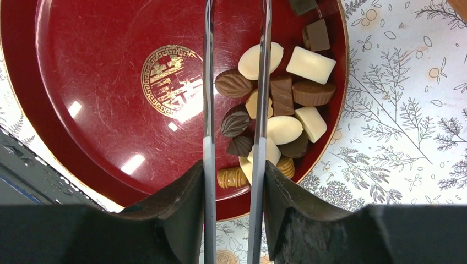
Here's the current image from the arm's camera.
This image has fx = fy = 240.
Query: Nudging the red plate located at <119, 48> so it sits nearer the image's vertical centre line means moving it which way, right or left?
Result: Right.
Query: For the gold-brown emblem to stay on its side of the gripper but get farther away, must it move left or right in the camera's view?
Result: Left.
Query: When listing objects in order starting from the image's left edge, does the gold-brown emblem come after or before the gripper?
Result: Before.
